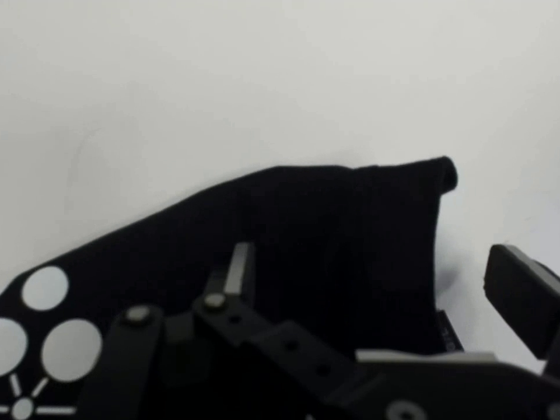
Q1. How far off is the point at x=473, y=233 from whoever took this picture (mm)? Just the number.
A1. 183

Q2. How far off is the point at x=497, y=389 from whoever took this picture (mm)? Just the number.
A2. 88

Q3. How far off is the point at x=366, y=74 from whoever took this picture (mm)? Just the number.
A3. 198

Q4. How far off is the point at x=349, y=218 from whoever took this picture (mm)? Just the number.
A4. 169

